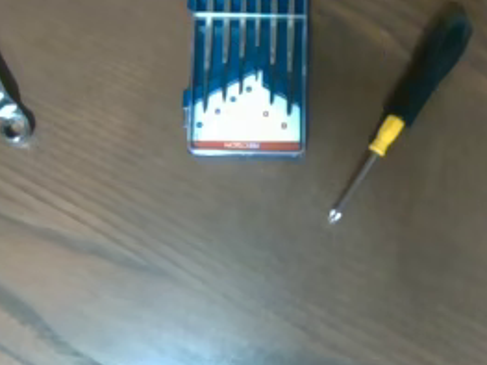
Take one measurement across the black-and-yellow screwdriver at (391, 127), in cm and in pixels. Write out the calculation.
True span ≈ 15.7 cm
Opposite edges: (332, 223), (463, 12)
Apparent span = √((463 - 332)² + (223 - 12)²) = 248 px
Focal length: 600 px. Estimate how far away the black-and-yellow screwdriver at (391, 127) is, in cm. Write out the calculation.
Depth = focal length · true span / apparent span = 600 · 15.7 / 248 = 38.0 cm
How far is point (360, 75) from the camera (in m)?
0.377
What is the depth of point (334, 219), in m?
0.363
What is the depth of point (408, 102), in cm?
37.0
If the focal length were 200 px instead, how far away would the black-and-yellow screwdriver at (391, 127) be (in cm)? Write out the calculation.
Depth = focal length · true span / apparent span = 200 · 15.7 / 248 = 12.7 cm
